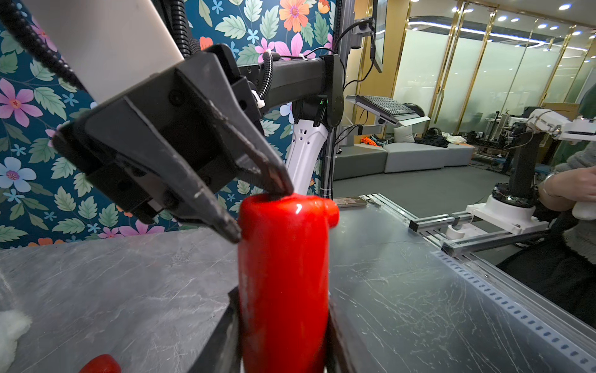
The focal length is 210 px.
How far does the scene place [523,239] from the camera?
25.51 inches

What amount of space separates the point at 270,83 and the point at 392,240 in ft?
1.957

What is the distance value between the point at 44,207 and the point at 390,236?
1.036m

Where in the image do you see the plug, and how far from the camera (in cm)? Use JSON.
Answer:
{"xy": [332, 210], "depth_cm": 7.9}

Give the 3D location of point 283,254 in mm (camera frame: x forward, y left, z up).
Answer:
(66, 2, -20)

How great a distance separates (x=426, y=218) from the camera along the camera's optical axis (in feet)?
2.448

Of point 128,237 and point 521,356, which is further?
point 128,237

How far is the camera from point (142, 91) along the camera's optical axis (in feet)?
0.323

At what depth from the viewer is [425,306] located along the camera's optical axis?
1.462 feet

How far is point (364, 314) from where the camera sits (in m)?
0.424

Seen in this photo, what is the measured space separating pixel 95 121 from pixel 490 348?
0.603 m

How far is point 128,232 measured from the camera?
0.672m

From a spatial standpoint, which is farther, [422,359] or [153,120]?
[422,359]

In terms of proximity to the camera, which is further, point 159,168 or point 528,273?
point 528,273

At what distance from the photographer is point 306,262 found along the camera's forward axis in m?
0.067

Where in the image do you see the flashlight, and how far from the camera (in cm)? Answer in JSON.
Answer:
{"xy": [284, 274], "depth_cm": 6.6}

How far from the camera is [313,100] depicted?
1.300 feet

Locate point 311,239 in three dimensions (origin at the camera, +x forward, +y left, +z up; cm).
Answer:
(6.8, -0.7, -1.6)

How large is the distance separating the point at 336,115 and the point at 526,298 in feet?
1.912
